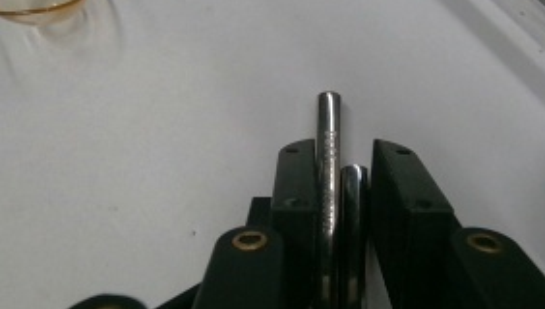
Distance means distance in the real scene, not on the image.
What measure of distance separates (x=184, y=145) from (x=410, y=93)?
0.067m

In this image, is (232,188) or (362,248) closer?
(362,248)

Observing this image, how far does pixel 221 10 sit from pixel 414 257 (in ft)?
0.334

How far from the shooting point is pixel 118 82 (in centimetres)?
12.7

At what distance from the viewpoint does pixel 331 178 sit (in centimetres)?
9.2

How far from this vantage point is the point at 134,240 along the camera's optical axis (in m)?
0.109

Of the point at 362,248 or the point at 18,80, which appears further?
the point at 18,80

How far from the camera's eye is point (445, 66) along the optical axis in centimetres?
12.5

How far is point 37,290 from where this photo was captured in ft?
0.346

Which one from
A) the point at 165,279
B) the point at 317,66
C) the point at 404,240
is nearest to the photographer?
the point at 404,240

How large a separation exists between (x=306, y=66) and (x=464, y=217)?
62mm

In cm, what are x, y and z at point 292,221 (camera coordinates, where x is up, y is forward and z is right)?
(-1.1, 6.9, 0.3)

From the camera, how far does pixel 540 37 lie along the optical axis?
128 millimetres

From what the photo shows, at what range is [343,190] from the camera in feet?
0.303

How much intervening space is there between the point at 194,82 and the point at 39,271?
6.3 centimetres

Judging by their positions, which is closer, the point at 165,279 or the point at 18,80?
the point at 165,279

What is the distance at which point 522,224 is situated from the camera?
4.16 inches

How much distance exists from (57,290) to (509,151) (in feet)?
0.404

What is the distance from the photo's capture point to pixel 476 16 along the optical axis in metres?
0.132

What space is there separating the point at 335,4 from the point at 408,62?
0.103 feet

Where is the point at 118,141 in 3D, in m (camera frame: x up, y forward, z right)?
(0.004, 0.120, -0.042)

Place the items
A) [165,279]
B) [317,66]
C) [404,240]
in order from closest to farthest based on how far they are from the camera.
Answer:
[404,240] → [165,279] → [317,66]

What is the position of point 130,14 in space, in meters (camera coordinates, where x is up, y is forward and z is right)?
(0.045, 0.137, -0.045)
